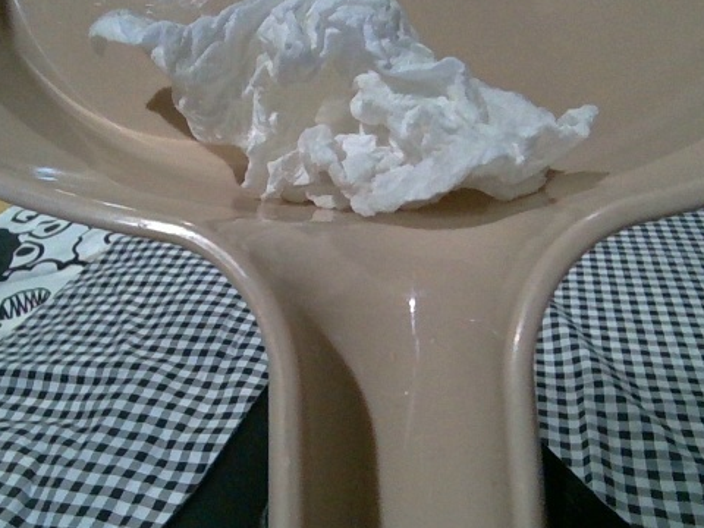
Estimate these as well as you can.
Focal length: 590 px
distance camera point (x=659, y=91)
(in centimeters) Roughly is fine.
13

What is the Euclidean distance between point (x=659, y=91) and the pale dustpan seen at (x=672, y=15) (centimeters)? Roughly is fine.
2

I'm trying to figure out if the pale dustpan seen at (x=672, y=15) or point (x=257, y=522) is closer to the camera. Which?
point (x=257, y=522)

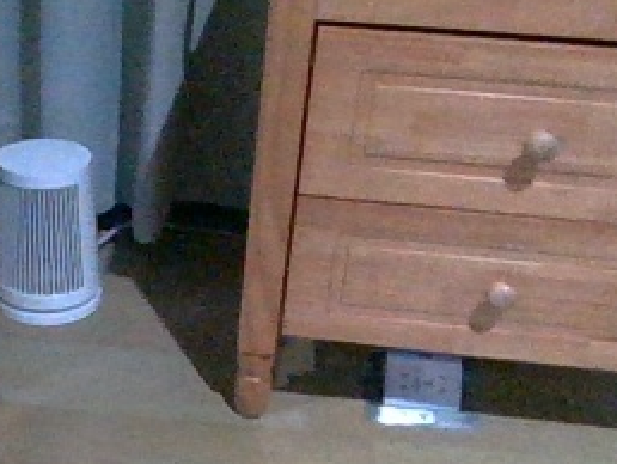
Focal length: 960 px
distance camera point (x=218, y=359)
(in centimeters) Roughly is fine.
104

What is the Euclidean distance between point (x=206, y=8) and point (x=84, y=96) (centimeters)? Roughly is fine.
18

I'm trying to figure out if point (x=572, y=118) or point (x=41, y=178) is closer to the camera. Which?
point (x=572, y=118)

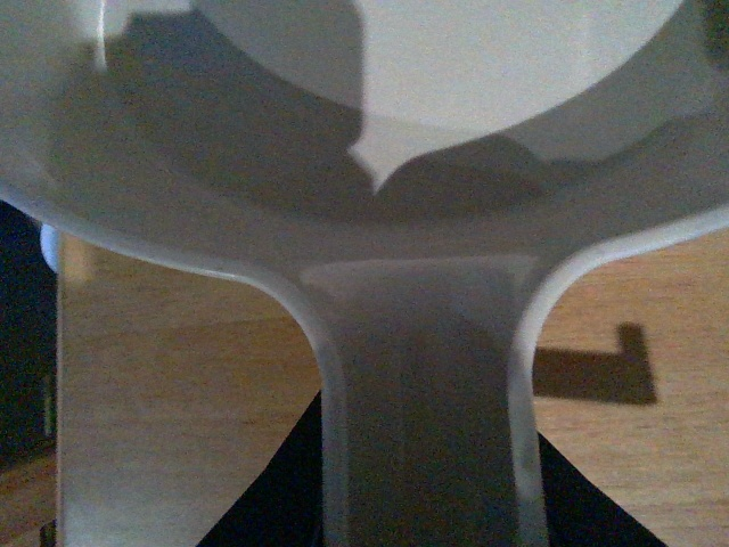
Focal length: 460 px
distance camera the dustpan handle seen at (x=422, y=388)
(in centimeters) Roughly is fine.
7

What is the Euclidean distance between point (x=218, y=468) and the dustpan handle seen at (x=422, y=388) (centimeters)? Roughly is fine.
9

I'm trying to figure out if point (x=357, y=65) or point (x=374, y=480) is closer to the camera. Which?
point (x=374, y=480)

